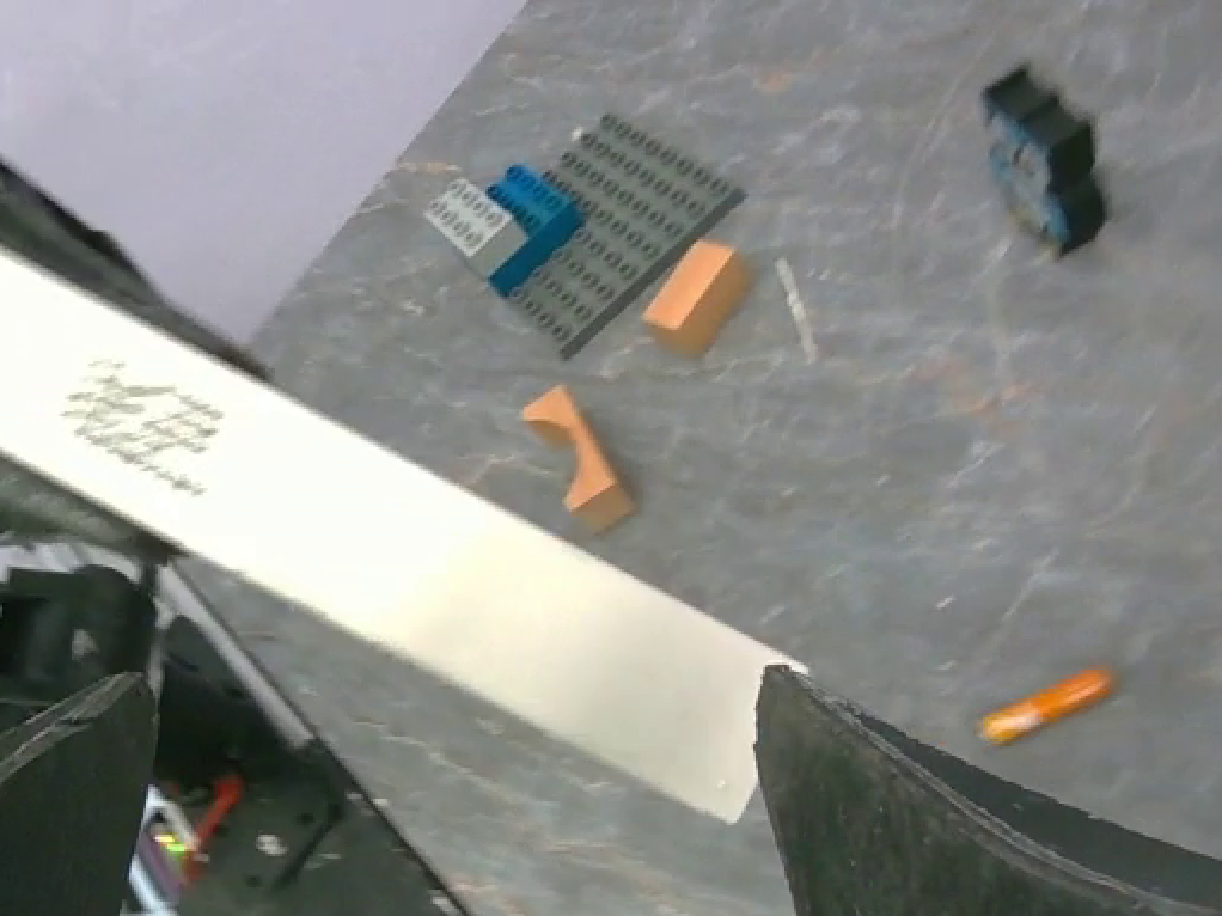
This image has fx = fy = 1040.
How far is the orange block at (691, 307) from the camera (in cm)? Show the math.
True size ~ 5.6 cm
Edges: (665, 345), (733, 249)
Size in the image = sqrt((733 - 665)**2 + (345 - 249)**2) = 118 px
Distance from the camera = focal length * true size / size in the image = 1040 * 5.6 / 118 = 49.4 cm
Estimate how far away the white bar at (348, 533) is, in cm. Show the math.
True size ~ 2.8 cm
Edges: (310, 608), (390, 453)
Size in the image = sqrt((390 - 310)**2 + (608 - 453)**2) = 174 px
Distance from the camera = focal length * true size / size in the image = 1040 * 2.8 / 174 = 16.7 cm
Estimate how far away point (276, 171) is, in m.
0.746
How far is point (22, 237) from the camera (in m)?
0.173
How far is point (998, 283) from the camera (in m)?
0.444
